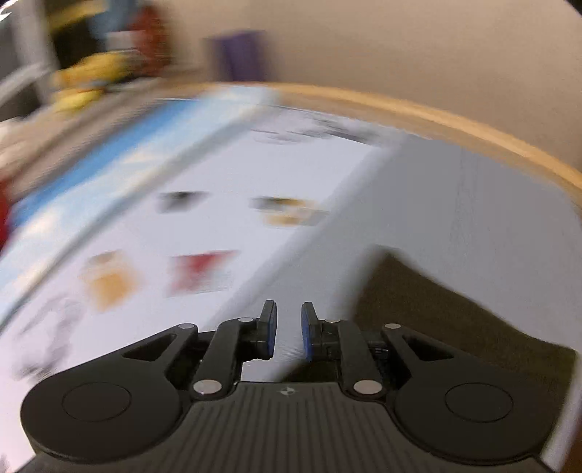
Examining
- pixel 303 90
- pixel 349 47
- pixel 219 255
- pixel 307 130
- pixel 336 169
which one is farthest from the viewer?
pixel 349 47

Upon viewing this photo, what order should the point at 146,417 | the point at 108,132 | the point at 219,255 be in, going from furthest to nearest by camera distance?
the point at 108,132 → the point at 219,255 → the point at 146,417

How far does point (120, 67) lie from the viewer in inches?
33.65

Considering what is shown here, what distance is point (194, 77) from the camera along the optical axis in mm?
1069

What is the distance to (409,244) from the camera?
0.890 ft

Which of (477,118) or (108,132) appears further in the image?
(108,132)

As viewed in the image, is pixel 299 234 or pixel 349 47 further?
pixel 349 47

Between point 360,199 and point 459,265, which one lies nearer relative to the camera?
point 459,265

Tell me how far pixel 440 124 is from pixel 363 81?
1.819 ft

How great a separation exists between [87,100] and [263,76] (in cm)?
77.6

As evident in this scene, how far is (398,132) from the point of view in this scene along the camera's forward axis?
0.443 metres

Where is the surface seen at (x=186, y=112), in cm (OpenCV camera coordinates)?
(-33.6, -43.5, 78.0)

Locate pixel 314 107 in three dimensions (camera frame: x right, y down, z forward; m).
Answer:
(0.059, -0.312, 0.566)

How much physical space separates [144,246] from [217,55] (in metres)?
0.969

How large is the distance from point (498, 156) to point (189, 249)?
49.9 cm

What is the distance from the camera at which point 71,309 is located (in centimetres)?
28.4

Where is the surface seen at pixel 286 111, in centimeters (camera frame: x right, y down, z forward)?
(-0.4, -31.2, 59.0)

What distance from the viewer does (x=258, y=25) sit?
890 mm

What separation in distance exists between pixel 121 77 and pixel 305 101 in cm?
95.8

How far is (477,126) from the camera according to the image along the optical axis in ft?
1.181

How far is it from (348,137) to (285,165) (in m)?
0.134

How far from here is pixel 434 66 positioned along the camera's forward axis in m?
0.600

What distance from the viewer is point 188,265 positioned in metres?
0.308
